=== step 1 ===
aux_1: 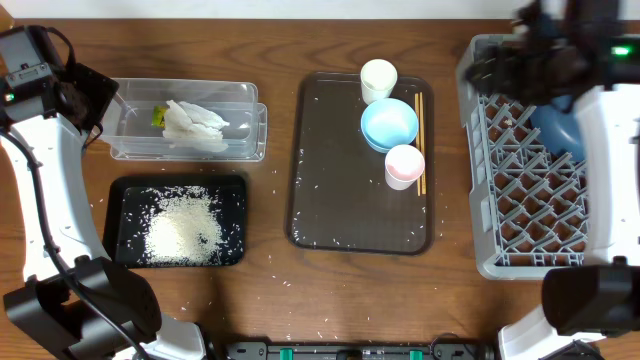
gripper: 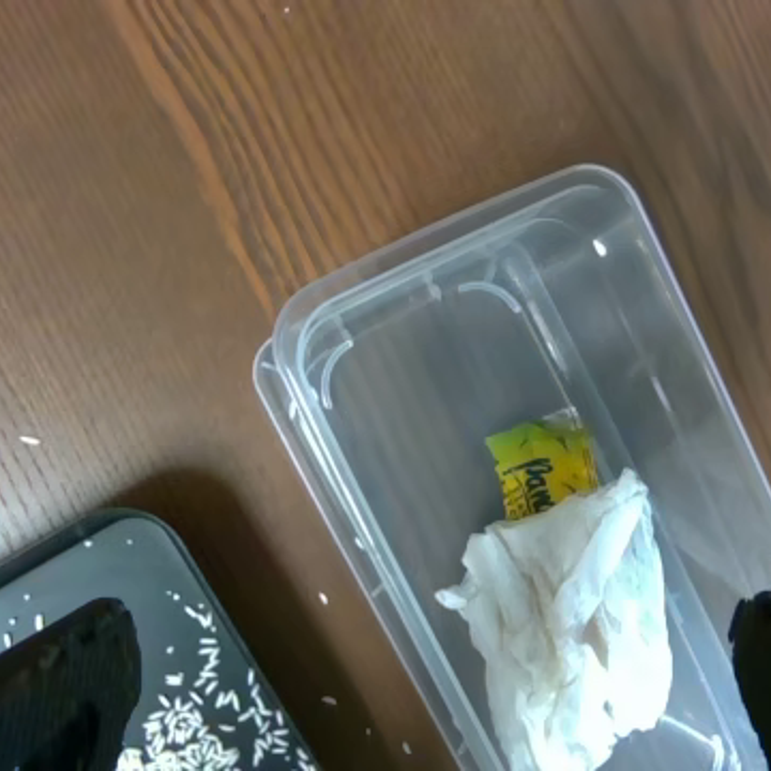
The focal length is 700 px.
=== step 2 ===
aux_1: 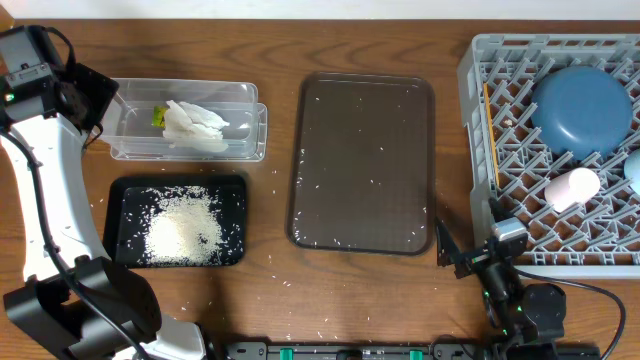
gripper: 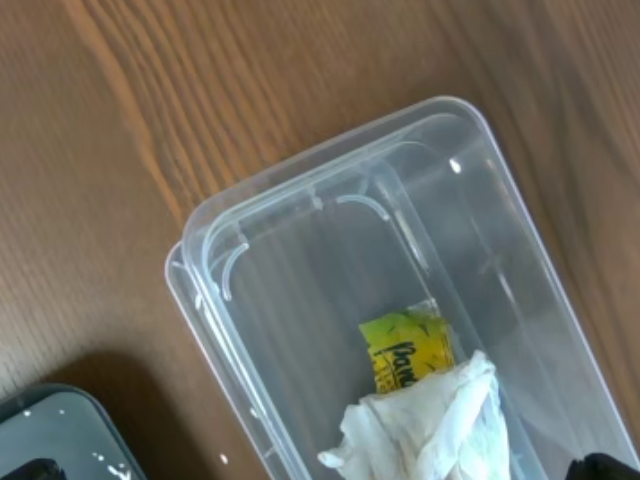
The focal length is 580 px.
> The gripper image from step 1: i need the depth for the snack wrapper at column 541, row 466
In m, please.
roughly 0.314 meters
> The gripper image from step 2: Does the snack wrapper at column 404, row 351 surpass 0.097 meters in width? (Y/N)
N
